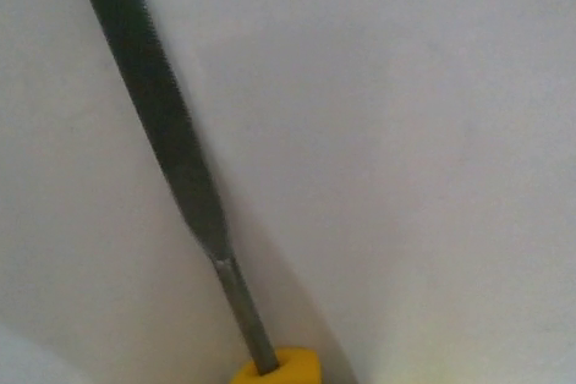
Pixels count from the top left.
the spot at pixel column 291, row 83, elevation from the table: 0 cm
